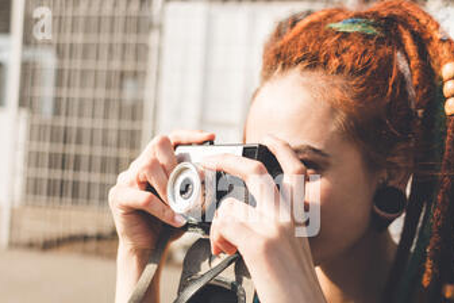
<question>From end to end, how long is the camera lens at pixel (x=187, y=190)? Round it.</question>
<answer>5 cm</answer>
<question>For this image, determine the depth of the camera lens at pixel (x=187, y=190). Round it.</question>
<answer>83 cm</answer>
